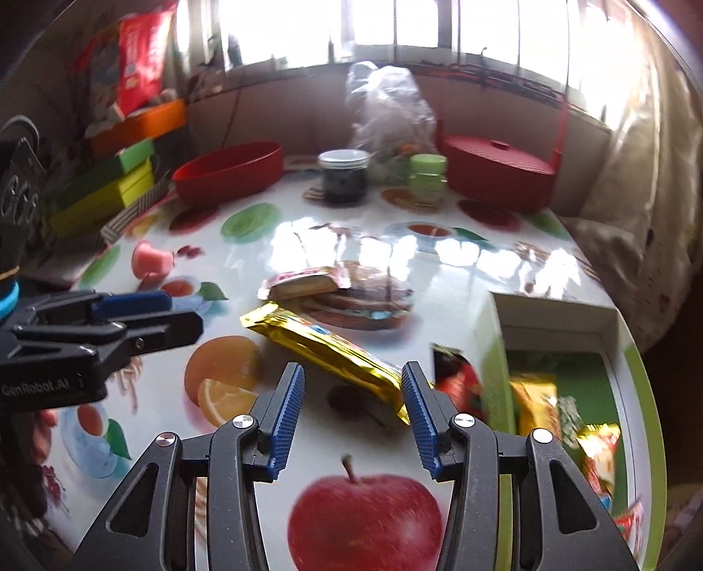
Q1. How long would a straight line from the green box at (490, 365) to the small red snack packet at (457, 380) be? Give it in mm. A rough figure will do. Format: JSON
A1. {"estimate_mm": 28}

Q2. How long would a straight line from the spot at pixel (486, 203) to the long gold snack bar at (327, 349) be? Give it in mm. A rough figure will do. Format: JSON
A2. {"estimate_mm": 349}

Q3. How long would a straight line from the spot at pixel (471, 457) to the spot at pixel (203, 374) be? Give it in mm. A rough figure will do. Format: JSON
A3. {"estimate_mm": 183}

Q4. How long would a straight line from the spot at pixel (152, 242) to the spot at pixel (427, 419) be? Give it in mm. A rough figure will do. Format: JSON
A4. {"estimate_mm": 416}

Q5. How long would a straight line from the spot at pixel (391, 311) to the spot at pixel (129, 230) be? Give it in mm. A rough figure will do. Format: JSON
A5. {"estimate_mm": 474}

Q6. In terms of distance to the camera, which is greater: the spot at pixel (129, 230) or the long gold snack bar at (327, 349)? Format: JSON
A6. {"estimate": "spot at pixel (129, 230)"}

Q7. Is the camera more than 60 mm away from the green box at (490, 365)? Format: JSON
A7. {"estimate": true}

